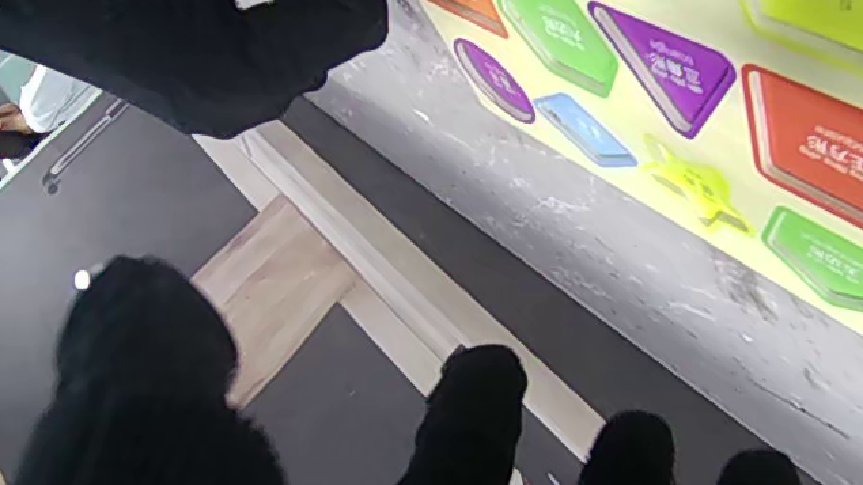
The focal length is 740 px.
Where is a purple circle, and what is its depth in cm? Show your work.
Location: (489, 74)
Endpoints: (455, 41), (533, 119)
Size in the image = √((533 - 455)² + (119 - 41)²) = 110 px
Physical size ≈ 4.4 cm
Distance = focal length · physical size / size in the image = 740 · 4.4 / 110 = 29.6 cm
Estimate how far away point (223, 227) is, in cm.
89.3
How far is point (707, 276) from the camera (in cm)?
30.4
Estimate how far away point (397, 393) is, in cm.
71.5
